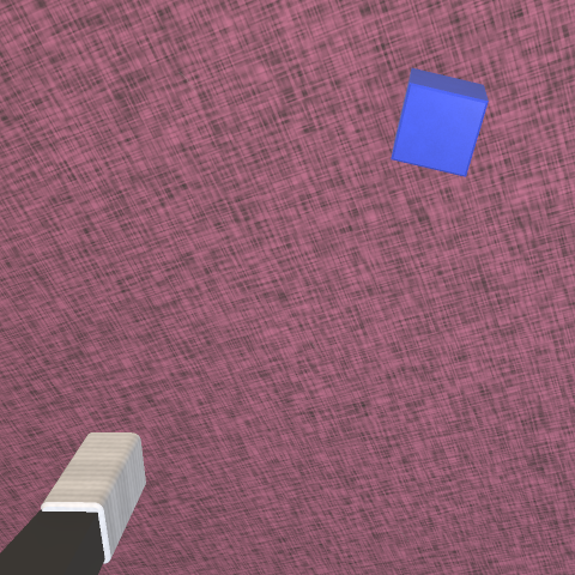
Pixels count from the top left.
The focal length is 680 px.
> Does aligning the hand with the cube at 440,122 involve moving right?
yes
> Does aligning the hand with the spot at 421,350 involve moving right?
yes
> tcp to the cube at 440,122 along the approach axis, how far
roughly 23.2 centimetres
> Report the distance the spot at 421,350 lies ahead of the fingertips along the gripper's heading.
roughly 28.8 centimetres
